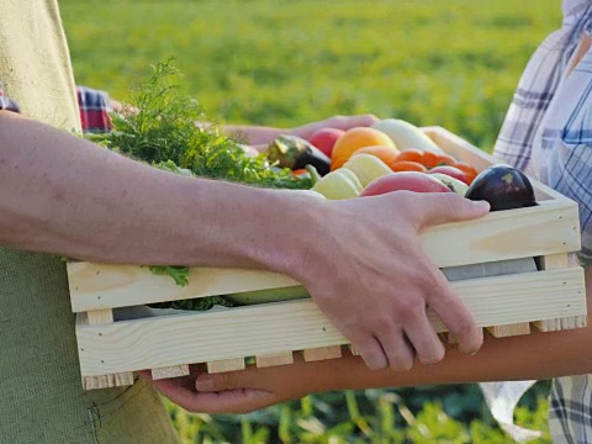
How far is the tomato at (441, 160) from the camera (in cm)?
233.8
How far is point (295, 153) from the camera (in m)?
2.566
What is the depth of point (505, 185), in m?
1.872
